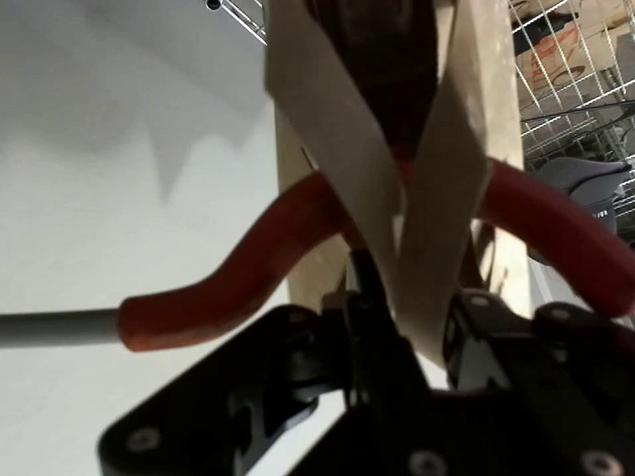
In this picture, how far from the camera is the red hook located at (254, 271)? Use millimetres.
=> 132
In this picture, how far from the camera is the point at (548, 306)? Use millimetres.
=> 127
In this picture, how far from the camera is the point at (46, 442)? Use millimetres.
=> 379
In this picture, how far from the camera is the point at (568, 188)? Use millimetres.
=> 986
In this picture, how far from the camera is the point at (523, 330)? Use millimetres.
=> 117
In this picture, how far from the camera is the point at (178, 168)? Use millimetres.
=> 616
